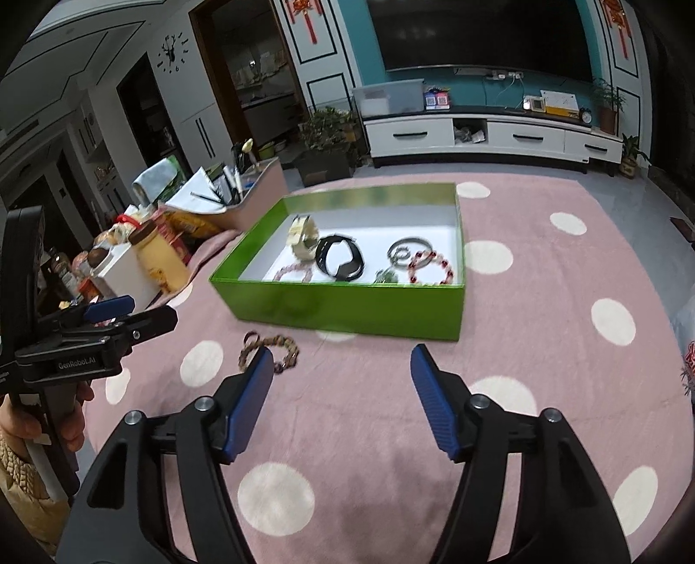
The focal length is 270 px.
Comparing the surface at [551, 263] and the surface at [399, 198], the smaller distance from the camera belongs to the surface at [551, 263].
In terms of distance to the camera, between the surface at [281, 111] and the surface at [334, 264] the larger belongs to the surface at [281, 111].
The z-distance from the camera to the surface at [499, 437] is 2 in.
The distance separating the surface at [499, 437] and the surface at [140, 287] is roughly 22 in.
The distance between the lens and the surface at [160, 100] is 79 in.
